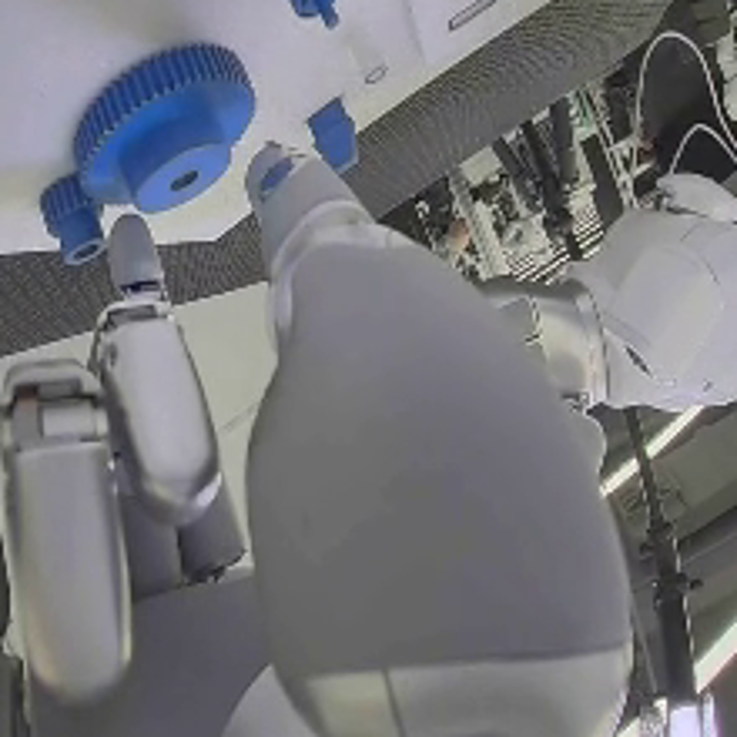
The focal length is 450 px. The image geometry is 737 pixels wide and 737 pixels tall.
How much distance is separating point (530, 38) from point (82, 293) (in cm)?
33.1

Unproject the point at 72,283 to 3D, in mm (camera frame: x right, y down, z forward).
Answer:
(-172, -38, 227)

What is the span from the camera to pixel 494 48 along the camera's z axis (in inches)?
10.22

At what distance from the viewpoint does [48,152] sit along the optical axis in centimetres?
10.5

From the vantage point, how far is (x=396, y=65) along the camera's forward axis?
0.198m

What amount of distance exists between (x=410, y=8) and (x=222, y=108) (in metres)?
0.076

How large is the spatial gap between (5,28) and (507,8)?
21.2 cm

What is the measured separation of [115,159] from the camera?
111mm

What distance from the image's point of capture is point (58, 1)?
2.56 inches

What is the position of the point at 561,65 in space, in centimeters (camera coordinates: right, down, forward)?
(19.5, -22.2, 38.6)

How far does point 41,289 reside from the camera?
21.1 centimetres

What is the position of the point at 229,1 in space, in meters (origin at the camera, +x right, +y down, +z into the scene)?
(-0.033, -0.077, 0.100)

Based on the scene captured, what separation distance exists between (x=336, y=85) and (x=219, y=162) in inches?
2.98

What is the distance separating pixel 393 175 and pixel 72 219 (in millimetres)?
359

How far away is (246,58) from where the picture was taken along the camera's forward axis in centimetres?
12.9

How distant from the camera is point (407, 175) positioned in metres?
0.475

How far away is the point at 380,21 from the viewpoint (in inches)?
5.98
